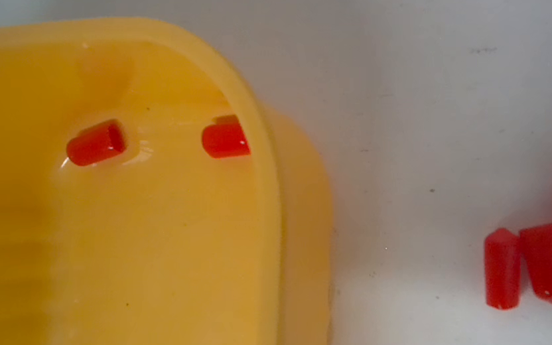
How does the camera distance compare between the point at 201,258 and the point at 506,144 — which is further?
the point at 201,258

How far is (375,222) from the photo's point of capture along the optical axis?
0.529 ft

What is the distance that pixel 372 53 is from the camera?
166 mm

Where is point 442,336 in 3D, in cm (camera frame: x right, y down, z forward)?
(5.9, 5.4, 14.7)

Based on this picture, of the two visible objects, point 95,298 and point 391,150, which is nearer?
point 391,150

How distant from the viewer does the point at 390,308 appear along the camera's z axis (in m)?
0.156

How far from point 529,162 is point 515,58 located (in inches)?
1.31

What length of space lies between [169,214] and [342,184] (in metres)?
0.078

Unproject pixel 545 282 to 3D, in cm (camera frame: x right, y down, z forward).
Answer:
(8.5, 3.2, 12.6)

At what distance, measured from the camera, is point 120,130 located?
0.213 m

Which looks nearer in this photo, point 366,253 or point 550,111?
point 550,111

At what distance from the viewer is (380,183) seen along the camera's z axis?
0.529ft

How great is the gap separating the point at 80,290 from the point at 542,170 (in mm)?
202

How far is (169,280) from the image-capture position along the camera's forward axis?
200 mm

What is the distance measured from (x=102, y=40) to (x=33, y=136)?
85mm

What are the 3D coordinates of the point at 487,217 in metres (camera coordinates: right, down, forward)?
(0.073, 0.014, 0.142)

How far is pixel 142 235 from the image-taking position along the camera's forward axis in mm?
207

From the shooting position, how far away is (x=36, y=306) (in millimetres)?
225

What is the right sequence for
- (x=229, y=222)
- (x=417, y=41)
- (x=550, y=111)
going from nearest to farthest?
(x=550, y=111) < (x=417, y=41) < (x=229, y=222)

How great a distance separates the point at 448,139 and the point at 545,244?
46 millimetres

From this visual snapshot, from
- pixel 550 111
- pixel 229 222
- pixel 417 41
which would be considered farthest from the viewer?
pixel 229 222

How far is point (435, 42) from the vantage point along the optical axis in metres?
0.155

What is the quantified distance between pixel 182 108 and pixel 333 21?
0.070m
